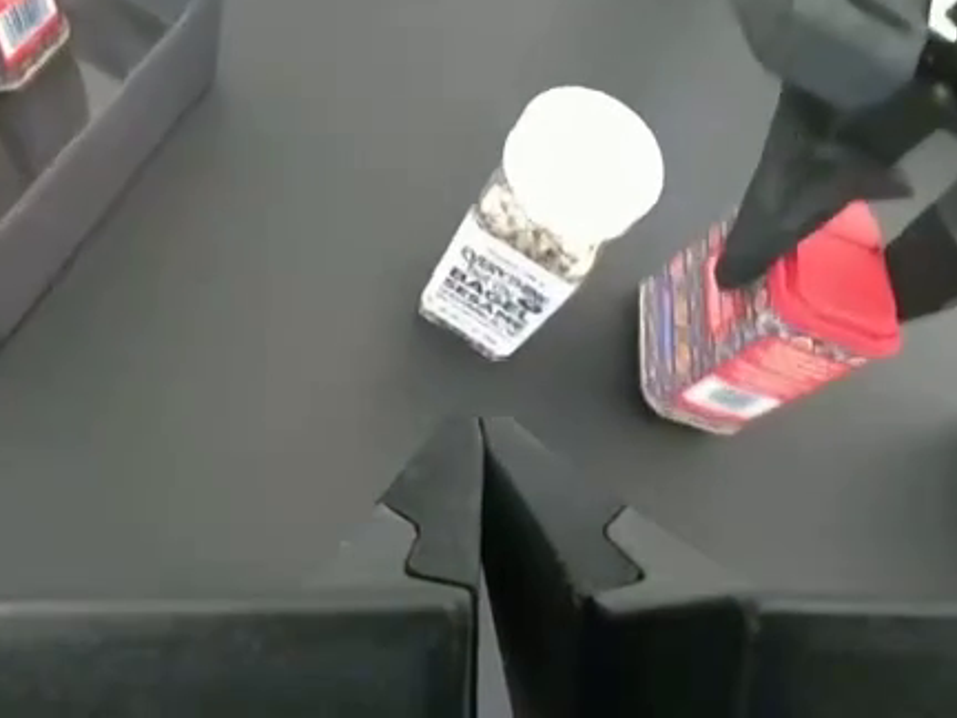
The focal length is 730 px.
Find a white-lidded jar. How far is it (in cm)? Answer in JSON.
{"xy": [572, 189], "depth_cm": 20.0}
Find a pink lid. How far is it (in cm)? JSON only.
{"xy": [834, 298], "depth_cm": 22.6}
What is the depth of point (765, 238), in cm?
22.3
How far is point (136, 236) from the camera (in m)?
0.28
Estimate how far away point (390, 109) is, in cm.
33.1
